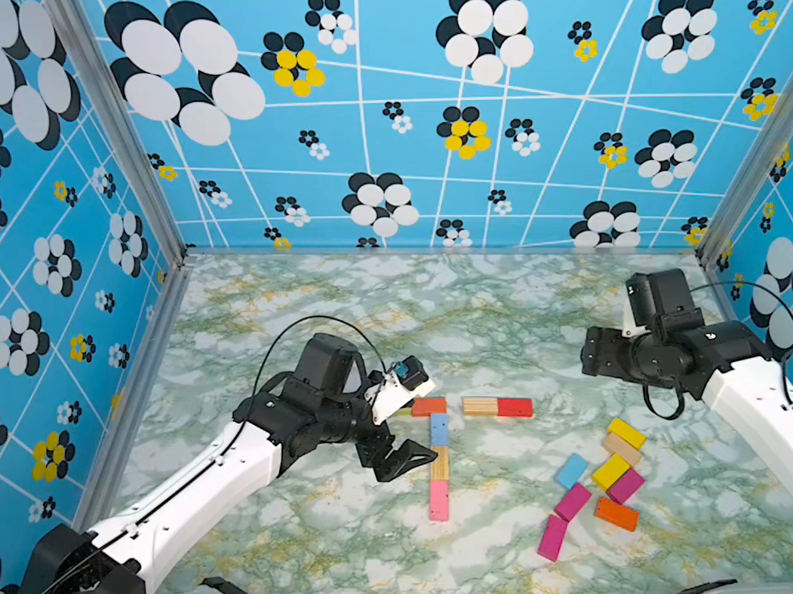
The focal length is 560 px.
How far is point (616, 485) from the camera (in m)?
0.89
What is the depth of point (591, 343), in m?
0.76
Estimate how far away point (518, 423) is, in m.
0.97
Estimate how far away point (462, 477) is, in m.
0.91
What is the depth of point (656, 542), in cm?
84.2
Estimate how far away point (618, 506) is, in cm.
87.7
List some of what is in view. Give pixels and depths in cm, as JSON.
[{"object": "pink block", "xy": [438, 491], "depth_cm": 88.5}, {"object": "natural wood block", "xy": [625, 451], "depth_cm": 92.0}, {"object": "orange block", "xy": [605, 508], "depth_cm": 87.9}]
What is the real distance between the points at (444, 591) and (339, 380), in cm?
37.7
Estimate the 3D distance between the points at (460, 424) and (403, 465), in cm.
28.6
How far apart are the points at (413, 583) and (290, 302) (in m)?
0.59
